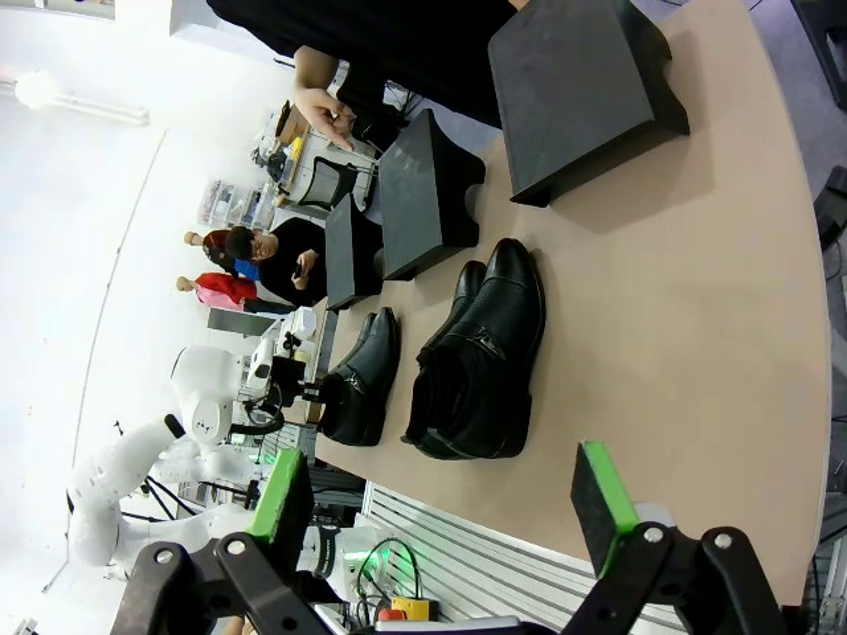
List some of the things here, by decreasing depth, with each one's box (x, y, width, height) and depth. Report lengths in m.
black office chair: [298, 156, 62, 56]; 4.412 m
black leather shoe: [318, 308, 82, 138]; 0.846 m
black leather shoe: [401, 261, 85, 198]; 0.631 m
black leather shoe: [412, 238, 133, 220]; 0.493 m

